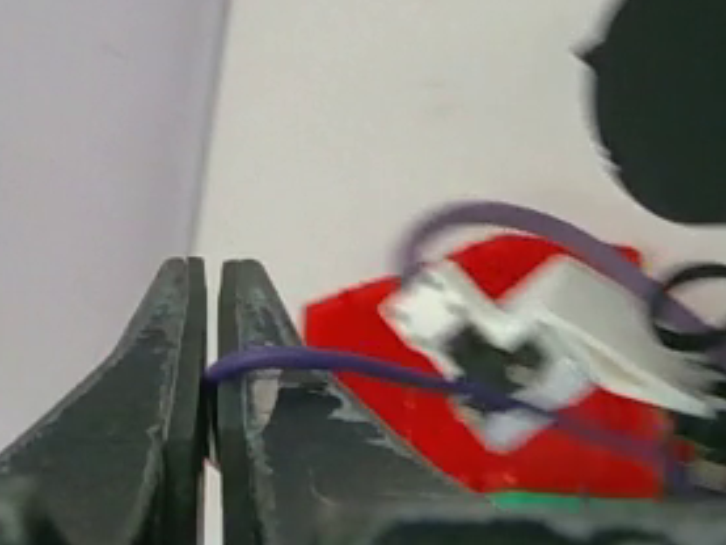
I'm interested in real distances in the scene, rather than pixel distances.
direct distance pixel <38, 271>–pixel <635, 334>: 22.6 inches.
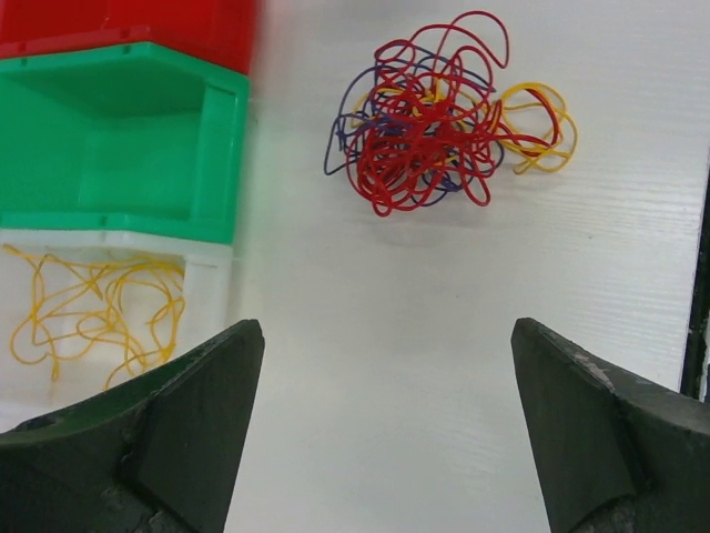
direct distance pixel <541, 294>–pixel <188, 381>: 9.3 inches.
